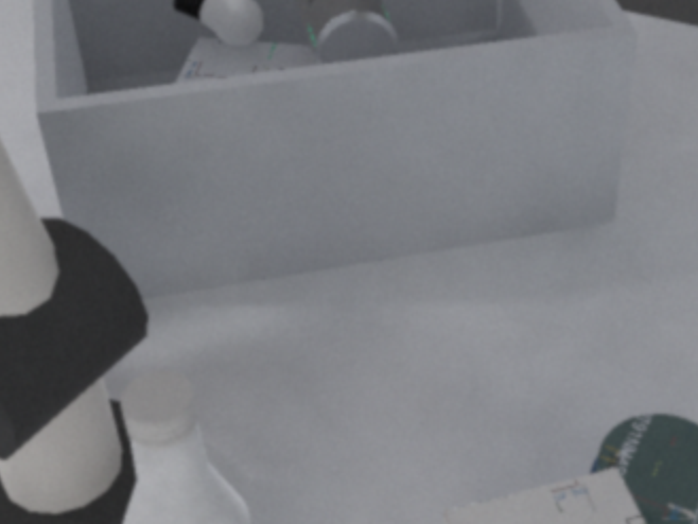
[request] How much extra distance from the camera does the spot at pixel (x=692, y=185) have compared with the spot at pixel (x=64, y=111)? Give it in cm. Just the number.
[reply] 18.5
[request] Looking at this photo, what's the depth of the can at (x=340, y=5)? Give it in cm. Just the number.
[reply] 96.5
[request] Distance from the can at (x=340, y=5) to the bulb at (x=221, y=13)? Give it in cm. Just the number.
[reply] 10.9
